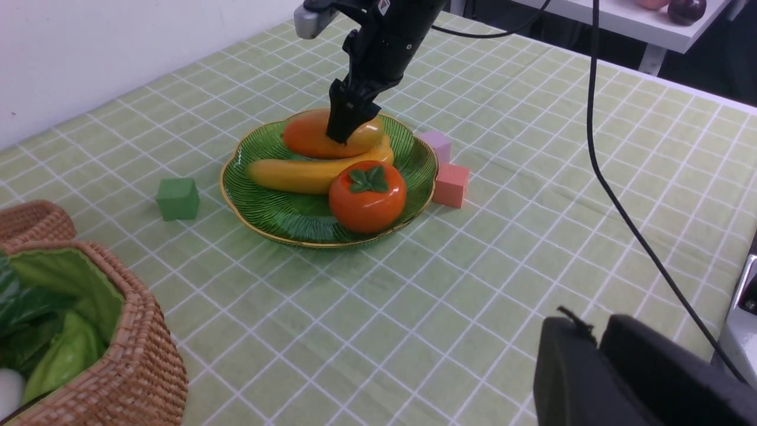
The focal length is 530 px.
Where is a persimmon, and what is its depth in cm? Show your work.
Pixel: (367, 197)
Edges: (328, 197), (406, 197)
Span in pixels = 406 - 328 = 78 px
Actual span ≈ 8.8 cm
Depth = focal length · actual span / span in pixels = 530 · 8.8 / 78 = 59.8 cm
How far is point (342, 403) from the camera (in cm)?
46.8
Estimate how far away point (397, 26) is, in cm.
51.3
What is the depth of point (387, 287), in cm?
56.8
